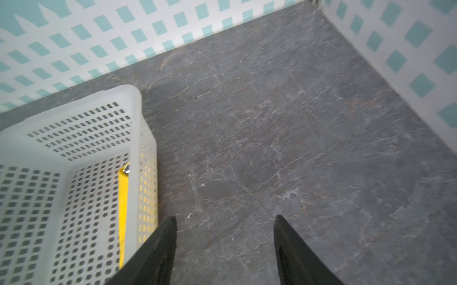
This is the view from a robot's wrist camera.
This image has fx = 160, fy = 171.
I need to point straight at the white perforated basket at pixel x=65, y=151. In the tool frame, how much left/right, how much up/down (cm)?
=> Shift 30 cm to the left and 7 cm down.
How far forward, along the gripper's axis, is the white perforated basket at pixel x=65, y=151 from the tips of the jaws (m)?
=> 0.20 m from the fingertips.
